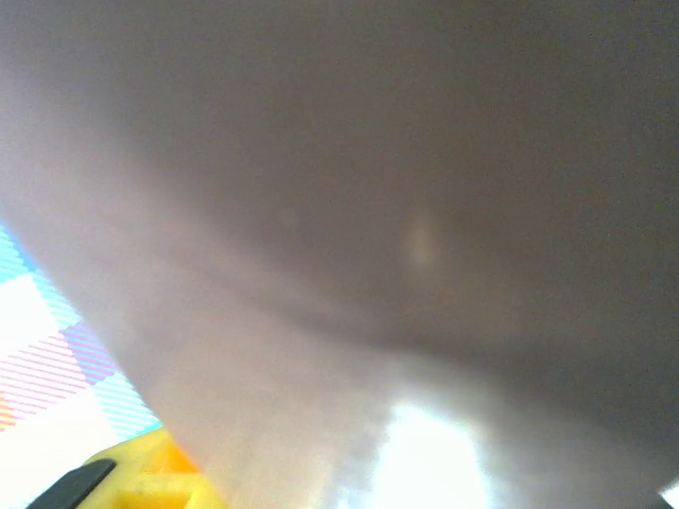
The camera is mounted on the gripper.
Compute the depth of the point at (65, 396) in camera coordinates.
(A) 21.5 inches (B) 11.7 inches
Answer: (A)
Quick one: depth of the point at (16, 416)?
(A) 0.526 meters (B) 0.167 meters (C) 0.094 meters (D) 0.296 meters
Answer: (A)
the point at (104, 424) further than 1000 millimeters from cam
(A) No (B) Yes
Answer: (A)
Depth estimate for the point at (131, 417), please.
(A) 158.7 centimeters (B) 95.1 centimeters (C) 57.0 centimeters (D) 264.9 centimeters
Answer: (C)
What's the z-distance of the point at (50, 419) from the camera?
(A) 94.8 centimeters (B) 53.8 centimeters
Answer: (B)
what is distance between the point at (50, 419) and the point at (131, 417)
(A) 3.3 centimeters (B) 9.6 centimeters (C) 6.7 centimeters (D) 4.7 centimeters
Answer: (B)
